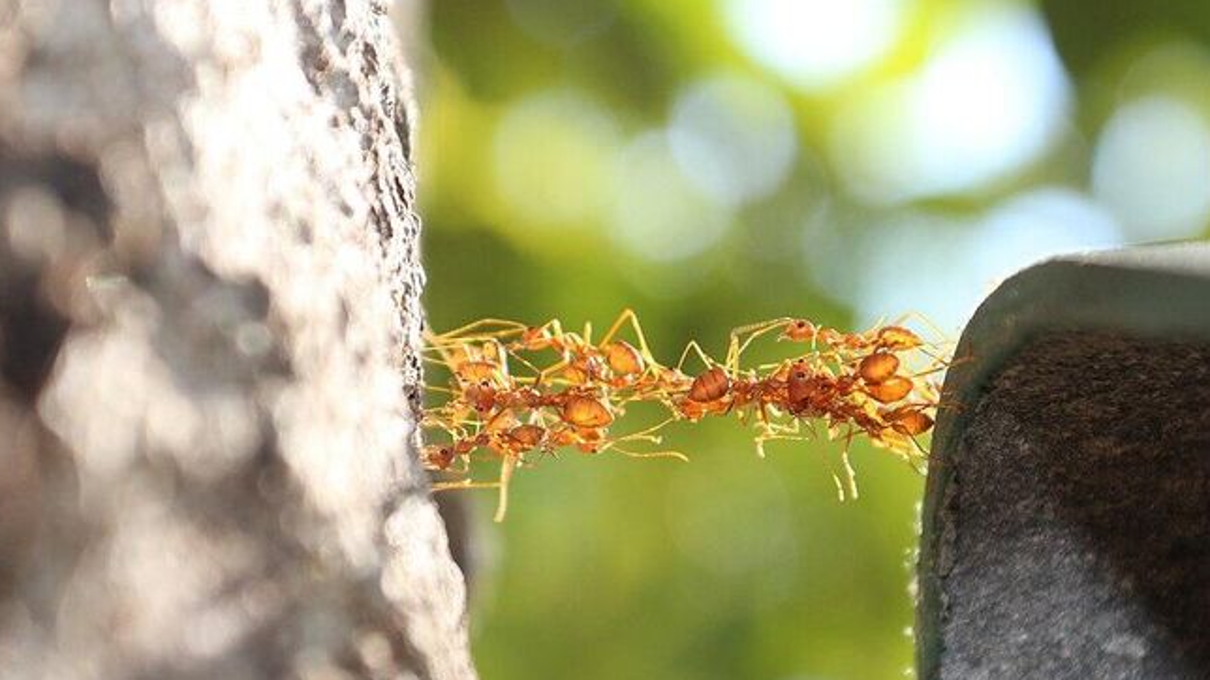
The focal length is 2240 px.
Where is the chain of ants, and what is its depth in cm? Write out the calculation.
Location: (626, 374)
Edge pixels: (423, 416), (938, 378)
Size in pixels = sqrt((938 - 423)^2 + (416 - 378)^2) = 516 px
Physical size: about 2.7 cm
Depth = focal length * physical size / size in pixels = 2240 * 2.7 / 516 = 11.7 cm
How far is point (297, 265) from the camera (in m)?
0.09
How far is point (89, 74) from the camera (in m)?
0.09
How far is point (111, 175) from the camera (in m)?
0.09
